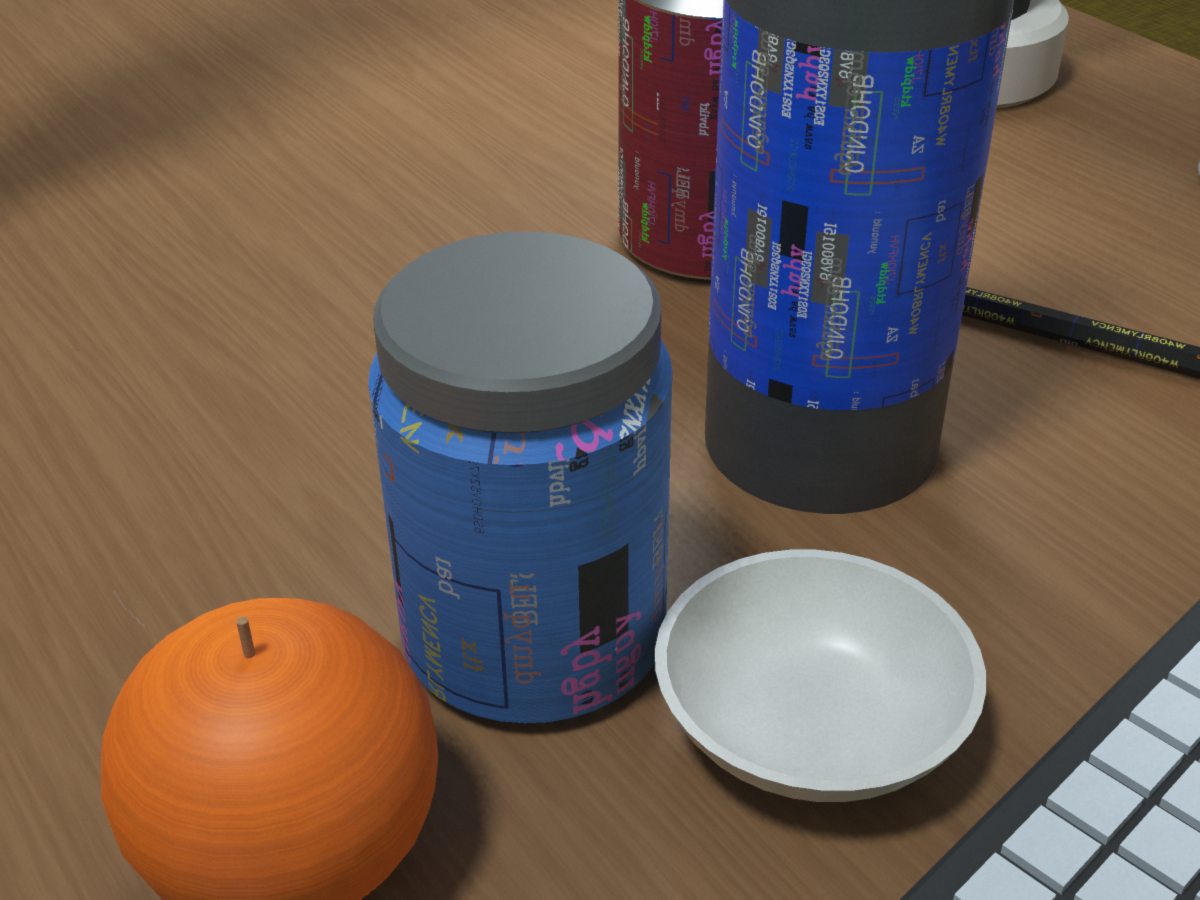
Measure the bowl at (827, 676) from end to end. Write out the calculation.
True size ≈ 8.2 cm
Opposite edges: (657, 676), (985, 676)
Size in the image = 985 - 657 = 328 px
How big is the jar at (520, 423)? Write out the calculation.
True size ≈ 12.5 cm
Opposite edges: (520, 232), (520, 722)
Size in the image = 722 - 232 = 490 px
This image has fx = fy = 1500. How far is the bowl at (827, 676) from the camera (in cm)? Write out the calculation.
Depth = focal length × true size / size in the image = 1500 × 8.2 / 328 = 37.5 cm
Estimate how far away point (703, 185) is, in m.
0.538
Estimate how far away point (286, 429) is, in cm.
49.8
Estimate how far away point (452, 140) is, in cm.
66.2
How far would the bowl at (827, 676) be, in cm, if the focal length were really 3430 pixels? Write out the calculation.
Depth = focal length × true size / size in the image = 3430 × 8.2 / 328 = 85.7 cm
